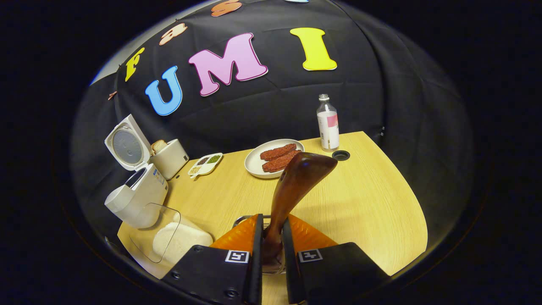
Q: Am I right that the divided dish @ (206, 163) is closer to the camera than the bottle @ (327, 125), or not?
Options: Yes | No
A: No
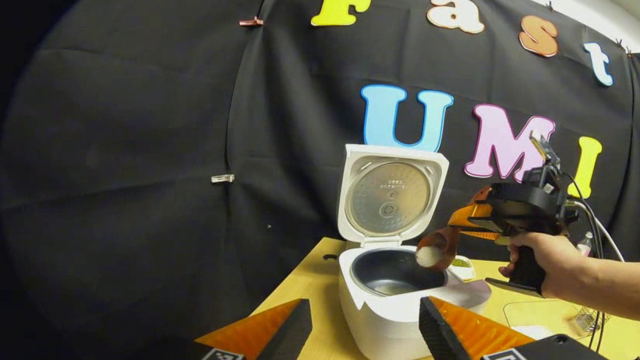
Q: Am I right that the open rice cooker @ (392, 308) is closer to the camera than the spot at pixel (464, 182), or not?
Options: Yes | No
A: Yes
